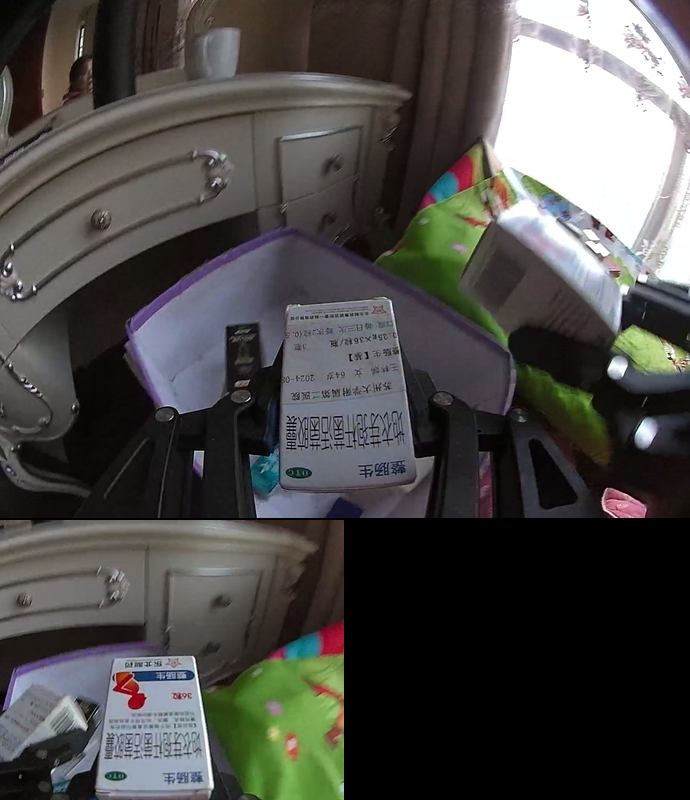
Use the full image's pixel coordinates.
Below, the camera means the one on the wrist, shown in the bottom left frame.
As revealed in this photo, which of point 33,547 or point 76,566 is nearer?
point 33,547

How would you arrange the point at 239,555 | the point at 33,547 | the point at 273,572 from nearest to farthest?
the point at 33,547 < the point at 239,555 < the point at 273,572

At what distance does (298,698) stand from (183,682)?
24.3 cm

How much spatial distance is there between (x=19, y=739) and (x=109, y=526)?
0.330 metres

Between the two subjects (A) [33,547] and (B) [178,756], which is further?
(A) [33,547]

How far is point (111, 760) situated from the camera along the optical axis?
0.083 meters

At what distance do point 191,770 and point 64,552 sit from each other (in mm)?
403

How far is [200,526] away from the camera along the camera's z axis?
35.8cm

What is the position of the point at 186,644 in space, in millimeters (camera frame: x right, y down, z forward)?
(29, -31, 512)

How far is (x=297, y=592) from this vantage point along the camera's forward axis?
1.705ft

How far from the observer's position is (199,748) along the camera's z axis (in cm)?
8.7

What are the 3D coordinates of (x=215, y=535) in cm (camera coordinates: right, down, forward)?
(7.4, -20.5, 37.4)

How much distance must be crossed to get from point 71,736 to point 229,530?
1.258 feet

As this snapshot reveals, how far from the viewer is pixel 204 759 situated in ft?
0.276

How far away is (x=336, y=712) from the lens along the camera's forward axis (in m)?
0.306

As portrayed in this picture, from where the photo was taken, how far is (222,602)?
477 millimetres

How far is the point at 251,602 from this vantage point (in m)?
0.511
